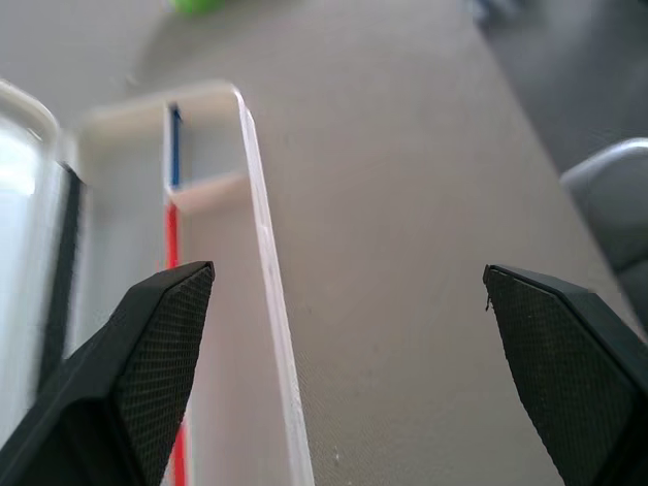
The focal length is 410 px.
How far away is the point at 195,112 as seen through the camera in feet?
0.76

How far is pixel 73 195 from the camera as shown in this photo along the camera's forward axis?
0.20 metres

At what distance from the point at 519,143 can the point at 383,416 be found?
15.6 centimetres

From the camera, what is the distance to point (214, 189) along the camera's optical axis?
19.8cm

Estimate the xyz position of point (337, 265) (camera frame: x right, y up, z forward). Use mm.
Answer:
(6, -10, 182)

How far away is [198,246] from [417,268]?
0.334ft

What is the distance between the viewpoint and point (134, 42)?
281mm

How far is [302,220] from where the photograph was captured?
0.633 ft

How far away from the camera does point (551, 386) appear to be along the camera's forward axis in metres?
0.07

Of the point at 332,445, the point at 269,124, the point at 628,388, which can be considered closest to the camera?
the point at 628,388

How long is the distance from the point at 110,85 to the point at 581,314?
0.28m

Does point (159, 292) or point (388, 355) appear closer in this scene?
point (159, 292)

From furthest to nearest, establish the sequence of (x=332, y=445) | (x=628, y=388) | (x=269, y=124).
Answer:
1. (x=269, y=124)
2. (x=332, y=445)
3. (x=628, y=388)

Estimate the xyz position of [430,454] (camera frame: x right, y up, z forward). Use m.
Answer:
(0.039, -0.077, 0.146)

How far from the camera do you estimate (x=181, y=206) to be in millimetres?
200

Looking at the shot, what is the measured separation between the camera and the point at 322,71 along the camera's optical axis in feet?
0.82

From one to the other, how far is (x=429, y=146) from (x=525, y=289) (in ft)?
0.48

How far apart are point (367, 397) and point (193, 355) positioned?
0.09m

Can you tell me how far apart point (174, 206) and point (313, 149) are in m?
0.08

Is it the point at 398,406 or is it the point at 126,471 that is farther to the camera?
the point at 398,406

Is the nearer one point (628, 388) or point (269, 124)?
point (628, 388)

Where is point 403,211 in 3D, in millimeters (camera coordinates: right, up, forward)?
(38, 15, 197)

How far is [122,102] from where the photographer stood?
0.24m
